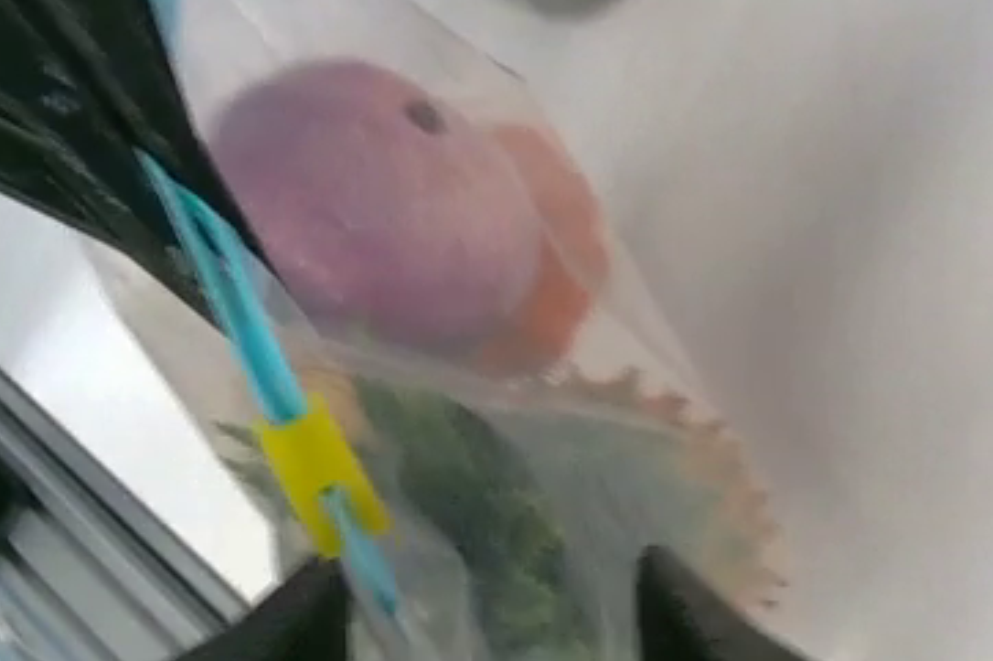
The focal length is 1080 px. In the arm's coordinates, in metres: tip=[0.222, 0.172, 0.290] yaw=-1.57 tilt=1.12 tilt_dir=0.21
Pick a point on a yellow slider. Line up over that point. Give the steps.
Yellow slider: at (316, 470)
Where the gripper would land: (791, 639)
Offset right in the image ≈ -0.022 m
Offset up in the image ≈ 0.016 m
Image right, in the arm's axes = (cos(yaw), sin(yaw)) = (cos(-1.57), sin(-1.57)) = (0.001, -1.000)
Image up, in the arm's axes = (-sin(yaw), cos(yaw)) = (1.000, 0.001)
Move = offset right × image right + offset up × image up = -0.022 × (0.001, -1.000) + 0.016 × (1.000, 0.001) = (0.016, 0.022) m
Target = tip + move = (0.222, 0.172) + (0.016, 0.022) = (0.238, 0.194) m
Distance to move = √(0.016² + 0.022²) = 0.027 m
Lined up to begin with (within 0.02 m)? 0.027 ≥ 0.02, so no
